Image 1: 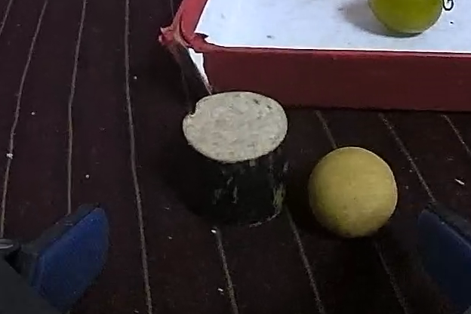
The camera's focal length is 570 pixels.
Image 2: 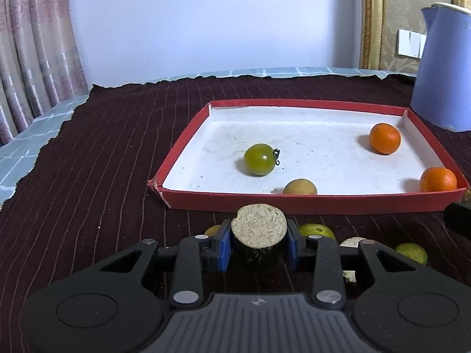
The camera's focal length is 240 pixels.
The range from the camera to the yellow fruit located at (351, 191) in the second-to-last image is sixteen centimetres.
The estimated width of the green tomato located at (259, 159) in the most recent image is four centimetres.
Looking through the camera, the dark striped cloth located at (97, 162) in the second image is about thirty centimetres away.
